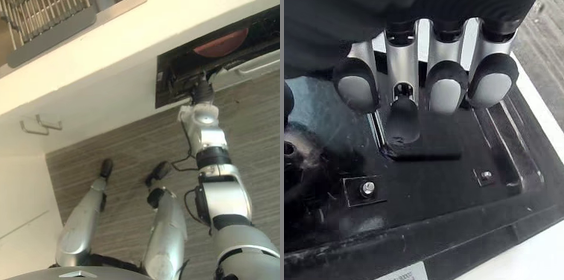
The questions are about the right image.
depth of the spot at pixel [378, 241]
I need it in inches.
4.2 in

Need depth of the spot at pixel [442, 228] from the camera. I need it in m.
0.133 m

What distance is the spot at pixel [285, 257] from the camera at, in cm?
8.1 cm

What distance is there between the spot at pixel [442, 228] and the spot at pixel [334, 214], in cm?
6.4 cm

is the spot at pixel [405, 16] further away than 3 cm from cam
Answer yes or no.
yes

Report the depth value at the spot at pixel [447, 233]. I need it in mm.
133 mm

